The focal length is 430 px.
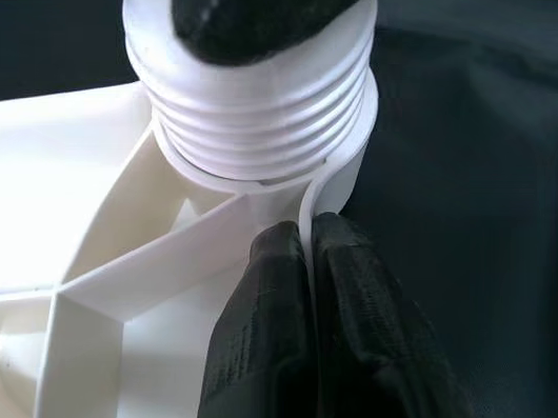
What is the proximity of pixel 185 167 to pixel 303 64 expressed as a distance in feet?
0.151

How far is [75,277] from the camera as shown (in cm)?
11.7

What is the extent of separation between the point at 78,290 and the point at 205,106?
0.067 meters

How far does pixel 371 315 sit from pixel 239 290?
22 millimetres

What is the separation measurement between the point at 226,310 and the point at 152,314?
0.293ft

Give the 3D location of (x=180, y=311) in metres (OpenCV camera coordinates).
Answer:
(-0.034, 0.035, 0.146)

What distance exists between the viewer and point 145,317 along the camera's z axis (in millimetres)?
147

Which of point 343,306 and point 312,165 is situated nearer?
point 343,306

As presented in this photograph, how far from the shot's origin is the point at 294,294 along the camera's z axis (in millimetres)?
66

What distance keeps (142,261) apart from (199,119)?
0.045m

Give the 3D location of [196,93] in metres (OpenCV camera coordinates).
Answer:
(-0.014, -0.020, 0.074)

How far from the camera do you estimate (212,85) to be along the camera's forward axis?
0.072m

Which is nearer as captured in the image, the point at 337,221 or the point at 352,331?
the point at 352,331

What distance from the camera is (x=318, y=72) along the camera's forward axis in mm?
74

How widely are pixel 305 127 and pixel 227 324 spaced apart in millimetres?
41

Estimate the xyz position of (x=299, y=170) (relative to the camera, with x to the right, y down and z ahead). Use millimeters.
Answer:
(4, -8, 93)

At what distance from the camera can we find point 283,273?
69 millimetres

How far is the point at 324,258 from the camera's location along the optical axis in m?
0.074

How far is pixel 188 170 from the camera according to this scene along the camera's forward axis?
10.5 cm

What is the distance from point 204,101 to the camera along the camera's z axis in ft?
0.244
